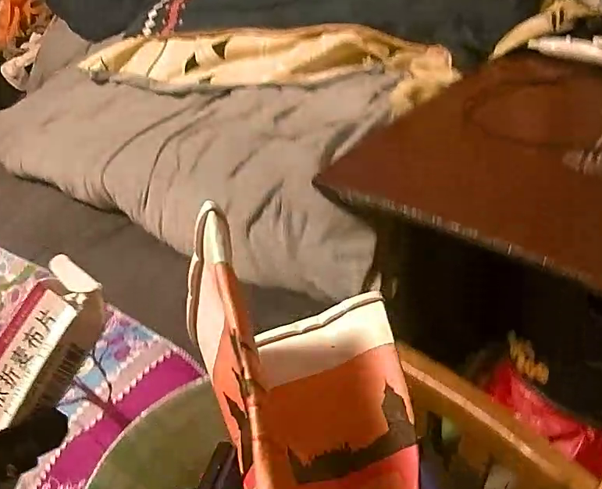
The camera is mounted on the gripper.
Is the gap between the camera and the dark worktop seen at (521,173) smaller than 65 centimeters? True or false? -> true
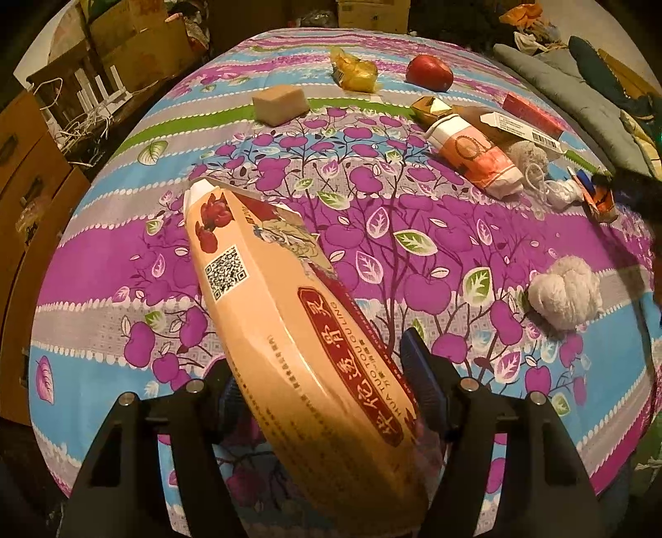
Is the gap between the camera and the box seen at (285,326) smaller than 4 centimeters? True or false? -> false
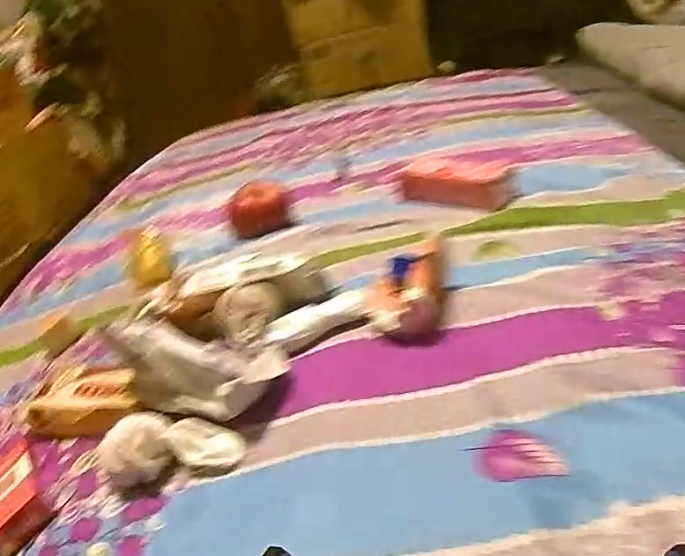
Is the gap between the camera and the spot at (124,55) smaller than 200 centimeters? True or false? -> false
